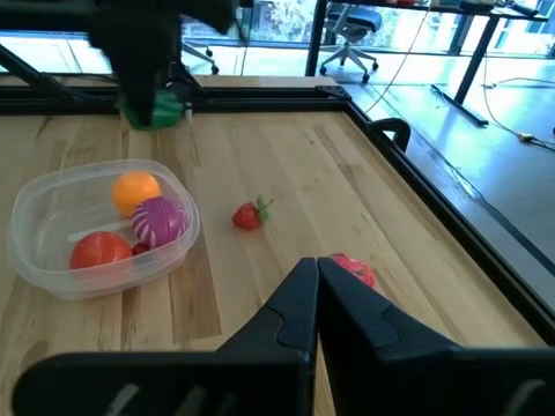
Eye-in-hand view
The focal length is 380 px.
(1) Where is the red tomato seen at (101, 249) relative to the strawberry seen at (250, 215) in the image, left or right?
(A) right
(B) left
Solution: B
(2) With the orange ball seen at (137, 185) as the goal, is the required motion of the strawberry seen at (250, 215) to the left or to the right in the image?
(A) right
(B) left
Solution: B
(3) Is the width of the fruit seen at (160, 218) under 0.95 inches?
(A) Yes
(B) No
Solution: B
